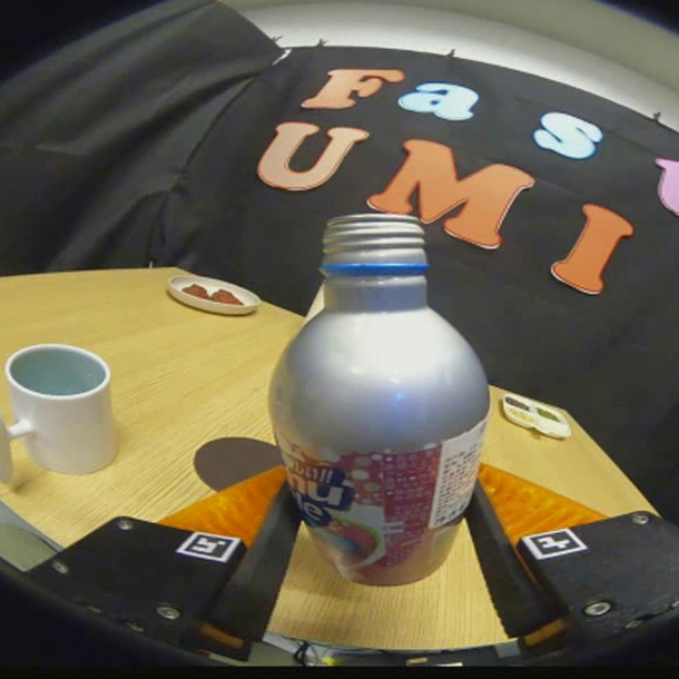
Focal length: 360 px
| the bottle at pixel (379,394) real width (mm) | 64 |
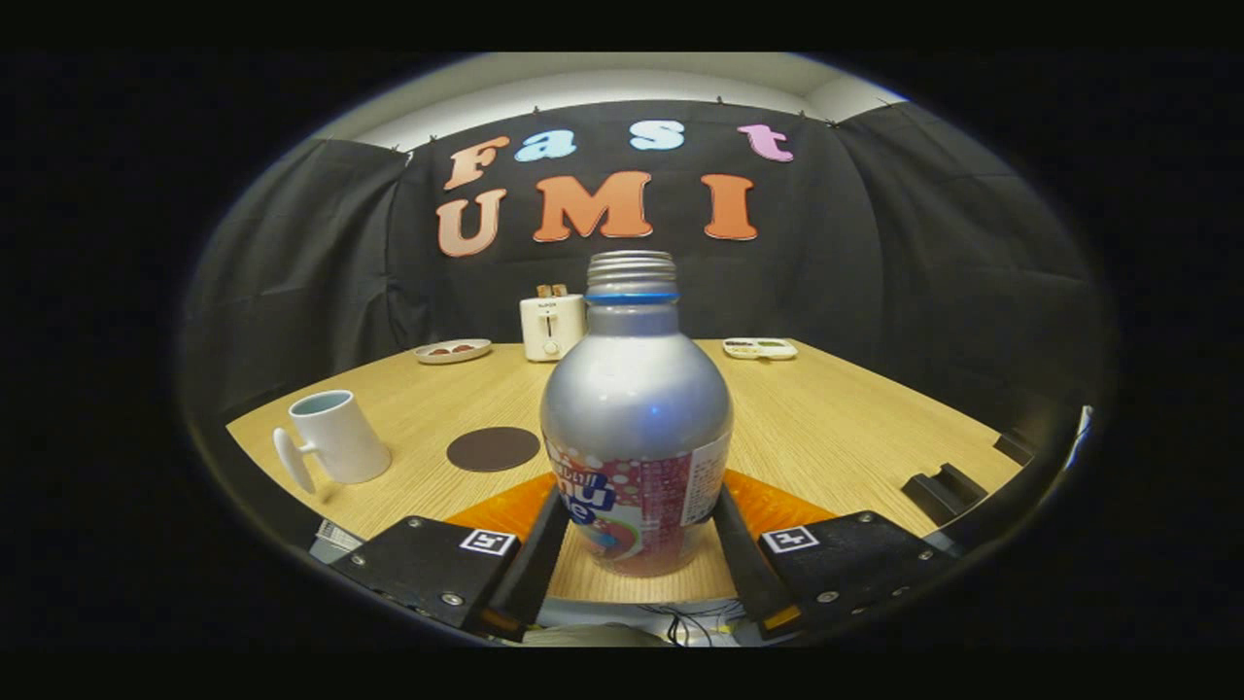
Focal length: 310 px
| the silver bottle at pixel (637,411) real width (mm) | 64 |
